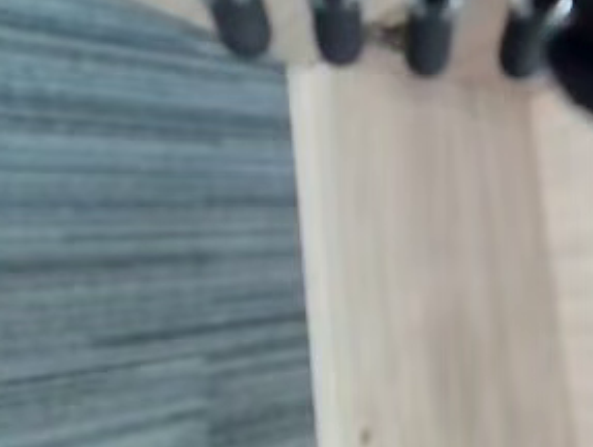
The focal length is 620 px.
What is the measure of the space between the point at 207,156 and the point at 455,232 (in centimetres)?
29.9

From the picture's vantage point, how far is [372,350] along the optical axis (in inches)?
26.43

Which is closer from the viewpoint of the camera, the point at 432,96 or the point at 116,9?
the point at 116,9

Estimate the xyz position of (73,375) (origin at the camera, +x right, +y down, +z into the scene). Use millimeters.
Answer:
(-186, 129, 593)

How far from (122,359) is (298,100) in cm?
31.6

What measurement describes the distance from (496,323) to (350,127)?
306 mm

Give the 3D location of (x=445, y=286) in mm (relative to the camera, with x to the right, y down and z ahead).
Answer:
(174, 75, 722)

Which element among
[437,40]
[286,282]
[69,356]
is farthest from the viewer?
[286,282]

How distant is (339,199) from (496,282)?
24.3cm

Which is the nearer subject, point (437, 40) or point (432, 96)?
point (437, 40)

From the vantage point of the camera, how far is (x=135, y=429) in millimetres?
612

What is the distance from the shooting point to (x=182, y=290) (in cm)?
64.4

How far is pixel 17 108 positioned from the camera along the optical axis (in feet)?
1.96

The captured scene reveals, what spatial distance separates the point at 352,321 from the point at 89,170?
11.44 inches

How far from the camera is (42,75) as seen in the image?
608mm

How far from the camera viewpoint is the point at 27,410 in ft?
1.89

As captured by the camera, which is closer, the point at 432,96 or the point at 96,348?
the point at 96,348

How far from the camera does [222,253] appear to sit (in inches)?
26.27

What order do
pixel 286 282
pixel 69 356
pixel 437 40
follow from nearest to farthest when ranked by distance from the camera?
pixel 437 40, pixel 69 356, pixel 286 282

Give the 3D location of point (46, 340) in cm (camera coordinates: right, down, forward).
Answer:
(-20.6, 9.7, 58.7)

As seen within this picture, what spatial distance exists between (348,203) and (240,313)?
0.517ft

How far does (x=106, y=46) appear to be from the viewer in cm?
63.6

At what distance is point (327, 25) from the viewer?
141mm
